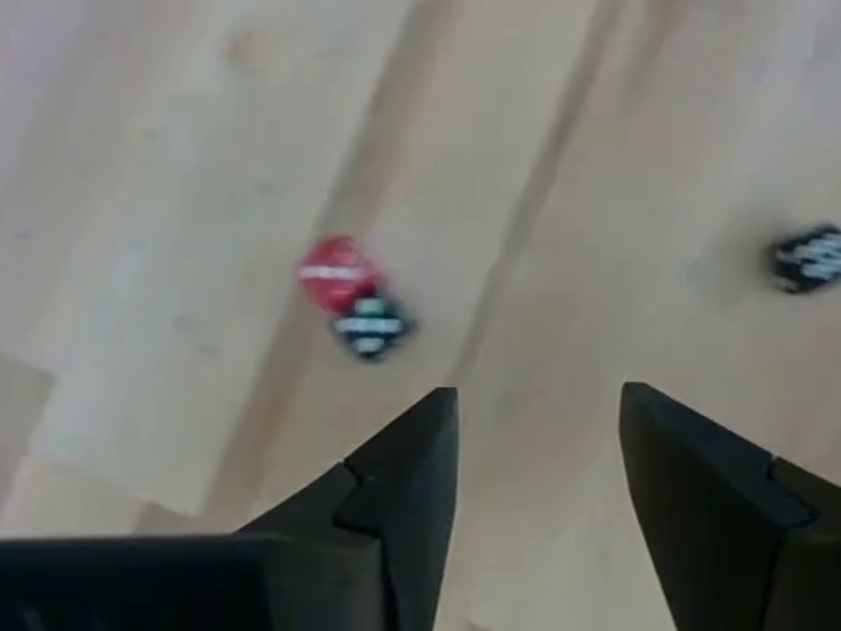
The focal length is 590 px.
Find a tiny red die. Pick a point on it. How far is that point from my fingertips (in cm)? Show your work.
Where the fingertips would meet: pixel (551, 422), depth: about 10.9 cm
Tiny red die: pixel (341, 276), depth: about 13.0 cm
Ahead = object depth - fingertip depth = 13.0 - 10.9 = 2.1 cm
Right of the fingertips: about -4.4 cm
Down from the fingertips: about -2.9 cm
Total distance = sqrt(ahead^2 + right^2 + down^2) = sqrt(2.1^2 + (-4.4)^2 + (-2.9)^2) = 5.7 cm
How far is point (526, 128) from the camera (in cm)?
14.3
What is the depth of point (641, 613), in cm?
14.3
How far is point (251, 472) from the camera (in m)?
0.14
